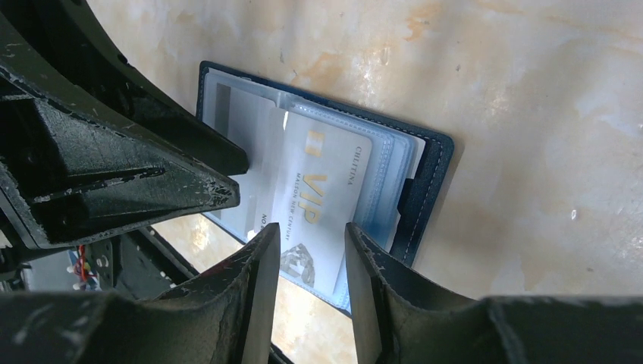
**Determine whether point (453, 242) is positioned farther from the camera than point (299, 18).**
No

**Along the viewing direction, how far away is point (372, 130)? Give it in cm.**
Approx. 13.7 cm

**Nearer to camera: point (250, 43), or point (427, 240)?**
Point (427, 240)

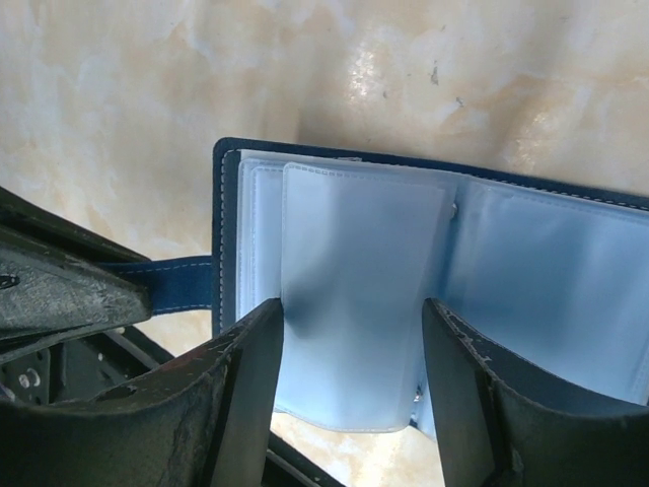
**Determine whether point (183, 399) is positioned farther from the camera than point (310, 207).**
No

**Along the viewing direction, how far away is point (320, 378)? Give it in cm.**
Approx. 15.5 cm

**Nearer to camera: point (322, 326), or point (507, 199)?**
Point (507, 199)

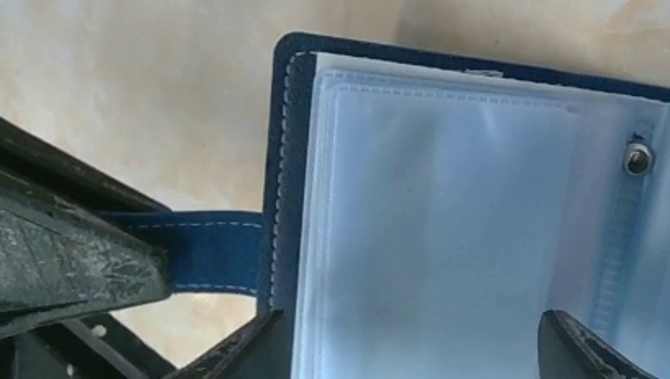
**Along the viewing direction, how far away is point (659, 366)? Give it in cm.**
Approx. 14.0 cm

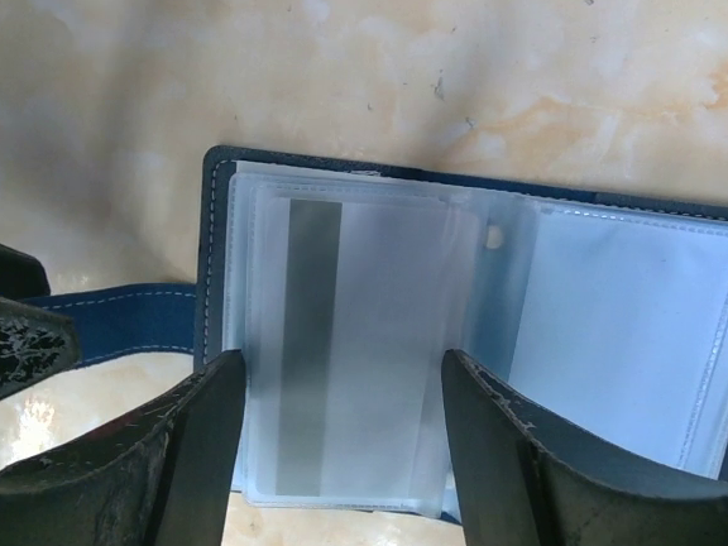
**Along the viewing direction, how far away is point (8, 420)? Give it in cm.**
Approx. 17.2 cm

